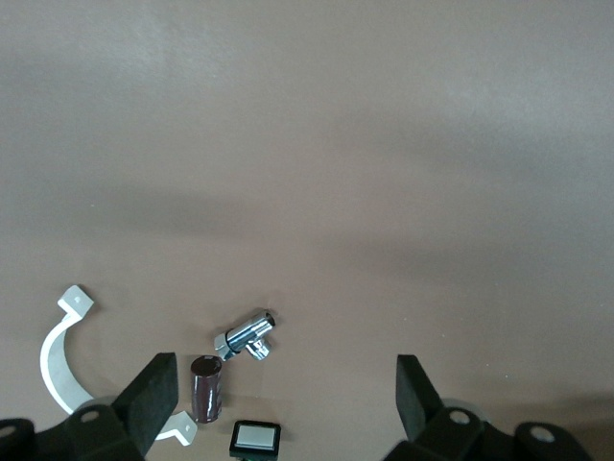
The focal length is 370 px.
Question: Where in the image do you see the chrome fitting, and how far from the camera (in mm)?
Answer: [247, 337], 340 mm

Question: Locate a white curved clip and estimate the distance from the camera (mm).
Answer: [58, 361], 367 mm

Question: How far back from the lens is the dark brown cylinder (mm)? Leave out the unit.
Answer: 354

